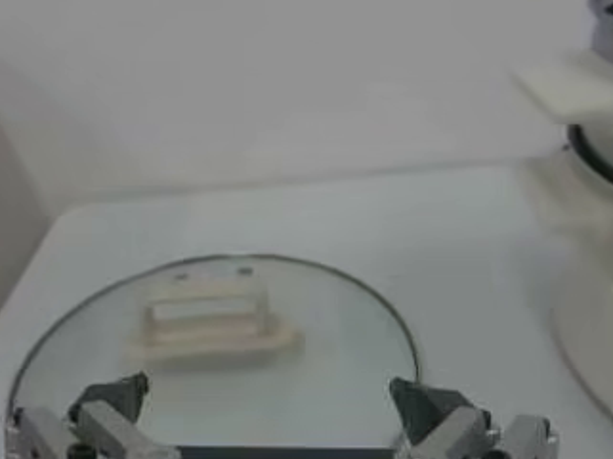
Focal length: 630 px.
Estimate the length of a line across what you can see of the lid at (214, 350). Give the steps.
Physical span ≈ 28.2 cm
Opposite edges: (34, 348), (416, 353)
Apparent span = √((416 − 34)² + (353 − 348)²) = 382 px
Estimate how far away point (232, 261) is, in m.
0.55
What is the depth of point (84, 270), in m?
0.57
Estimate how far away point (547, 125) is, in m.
0.64
